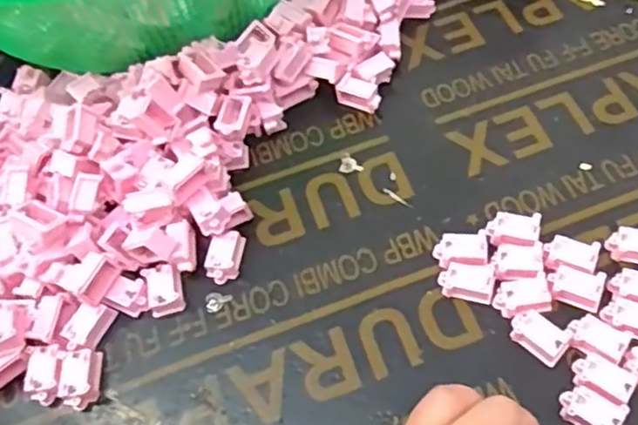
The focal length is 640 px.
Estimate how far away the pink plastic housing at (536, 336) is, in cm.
33.6
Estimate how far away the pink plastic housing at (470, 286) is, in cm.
35.5
